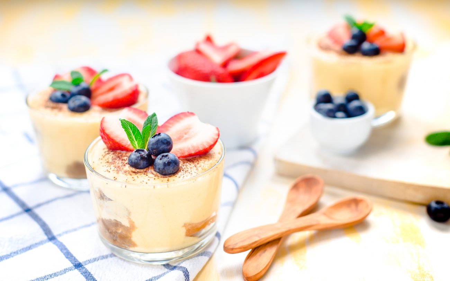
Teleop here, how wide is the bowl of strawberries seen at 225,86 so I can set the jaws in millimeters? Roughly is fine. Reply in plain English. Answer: A grasp on the bowl of strawberries seen at 225,86 requires a jaw opening of about 80 mm.
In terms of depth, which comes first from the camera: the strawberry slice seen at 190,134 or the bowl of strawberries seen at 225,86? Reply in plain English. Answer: For the strawberry slice seen at 190,134 versus the bowl of strawberries seen at 225,86, closer to the camera is the strawberry slice.
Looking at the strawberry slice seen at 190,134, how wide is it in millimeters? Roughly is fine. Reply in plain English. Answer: The true width of the strawberry slice seen at 190,134 is 28 mm.
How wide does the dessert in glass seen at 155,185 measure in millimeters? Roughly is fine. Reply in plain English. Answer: Side to side, the width of the dessert in glass seen at 155,185 is about 90 mm.
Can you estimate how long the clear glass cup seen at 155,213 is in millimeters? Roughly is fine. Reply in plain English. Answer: At its longest, the clear glass cup seen at 155,213 measures roughly 73 mm.
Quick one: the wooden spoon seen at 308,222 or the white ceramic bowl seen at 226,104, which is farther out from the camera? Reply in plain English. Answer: Of the white ceramic bowl seen at 226,104 and the wooden spoon seen at 308,222, the more distant from the viewpoint is the white ceramic bowl.
